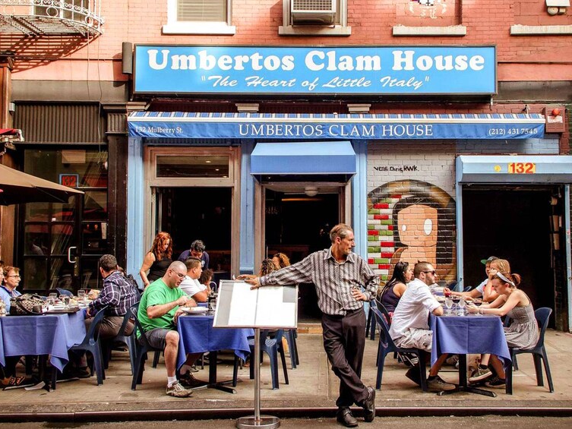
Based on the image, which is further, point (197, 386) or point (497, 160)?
point (497, 160)

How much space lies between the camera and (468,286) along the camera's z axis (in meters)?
10.8

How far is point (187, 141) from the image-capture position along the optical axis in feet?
34.6

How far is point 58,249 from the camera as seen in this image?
35.1 feet

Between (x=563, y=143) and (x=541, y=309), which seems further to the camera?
(x=563, y=143)

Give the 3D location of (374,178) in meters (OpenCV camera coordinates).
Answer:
(1.50, -0.60, 10.49)

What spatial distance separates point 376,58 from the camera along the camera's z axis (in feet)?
34.2

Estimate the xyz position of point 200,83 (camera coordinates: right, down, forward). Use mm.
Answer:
(-1433, -2196, 10464)

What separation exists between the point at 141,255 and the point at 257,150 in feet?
8.65

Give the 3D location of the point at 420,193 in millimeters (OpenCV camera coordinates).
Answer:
(2264, -358, 10477)

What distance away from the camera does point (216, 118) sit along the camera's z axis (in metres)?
10.1

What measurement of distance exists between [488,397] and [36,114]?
8.39 meters

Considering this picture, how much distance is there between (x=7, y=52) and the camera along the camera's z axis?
420 inches

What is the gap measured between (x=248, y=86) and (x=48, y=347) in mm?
5544

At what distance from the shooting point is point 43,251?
10.7 m

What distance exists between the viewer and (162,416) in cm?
593

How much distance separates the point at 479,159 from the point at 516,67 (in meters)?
1.85

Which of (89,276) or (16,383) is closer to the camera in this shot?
(16,383)

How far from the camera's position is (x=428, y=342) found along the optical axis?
6595 mm

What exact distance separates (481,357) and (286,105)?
541cm

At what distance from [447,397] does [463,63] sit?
6085 millimetres
